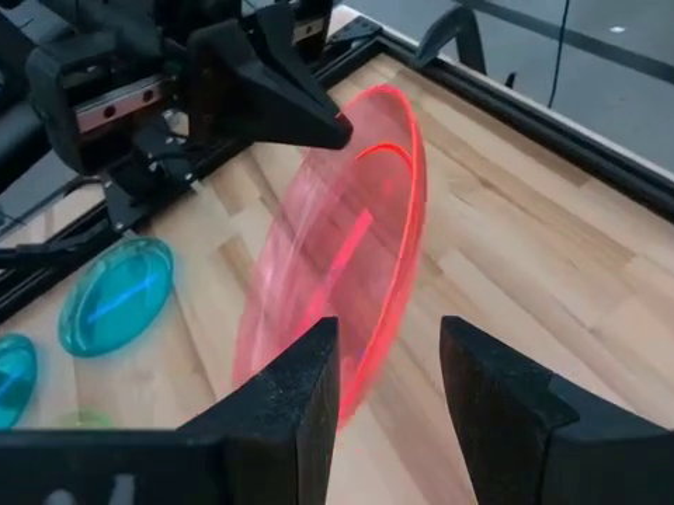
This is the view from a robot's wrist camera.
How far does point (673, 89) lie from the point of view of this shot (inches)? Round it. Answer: About 59 in.
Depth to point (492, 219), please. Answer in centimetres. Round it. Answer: That's 41 cm.
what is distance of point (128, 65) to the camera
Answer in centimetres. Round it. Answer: The camera is 21 cm from point (128, 65).
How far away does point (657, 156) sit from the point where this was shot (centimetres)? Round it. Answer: I'd estimate 137 cm.
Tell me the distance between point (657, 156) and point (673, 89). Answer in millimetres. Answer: I'd say 317 mm.
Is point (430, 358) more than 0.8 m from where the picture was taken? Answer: No
